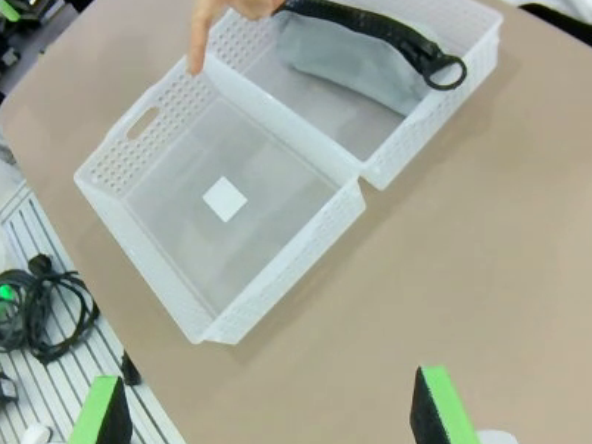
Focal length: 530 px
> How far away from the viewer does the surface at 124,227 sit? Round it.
58 cm
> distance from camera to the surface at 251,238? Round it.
57 cm
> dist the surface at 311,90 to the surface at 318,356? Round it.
31 cm
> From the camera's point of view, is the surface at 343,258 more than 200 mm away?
yes
